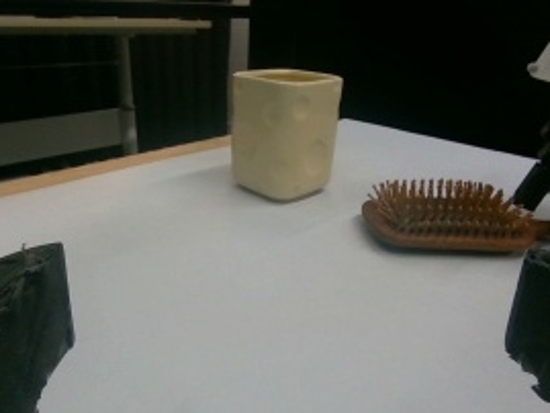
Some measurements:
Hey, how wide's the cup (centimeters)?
9.7 centimeters.
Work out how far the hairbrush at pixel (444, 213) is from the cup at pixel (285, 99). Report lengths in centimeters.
16.0 centimeters.
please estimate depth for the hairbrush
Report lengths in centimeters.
35.3 centimeters.
